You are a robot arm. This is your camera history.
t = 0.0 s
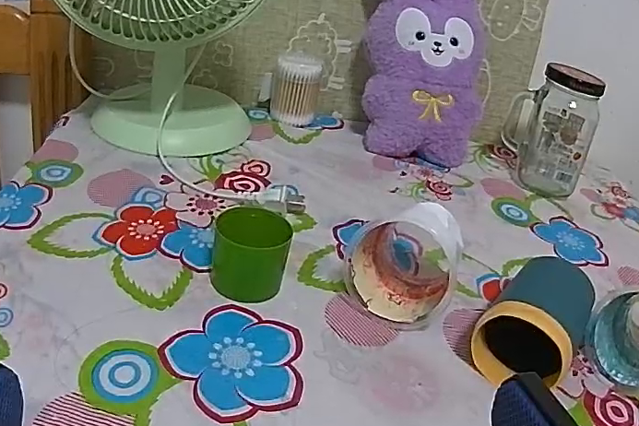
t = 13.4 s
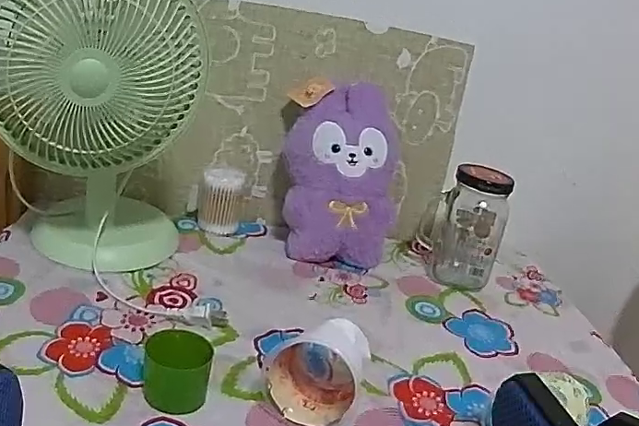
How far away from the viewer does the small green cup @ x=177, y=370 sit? The camera is 39.3 cm from the small green cup @ x=177, y=370.
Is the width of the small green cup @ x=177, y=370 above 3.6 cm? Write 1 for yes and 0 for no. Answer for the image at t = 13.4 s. 1
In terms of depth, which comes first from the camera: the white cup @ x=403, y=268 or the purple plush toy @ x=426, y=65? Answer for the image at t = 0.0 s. I'd say the white cup.
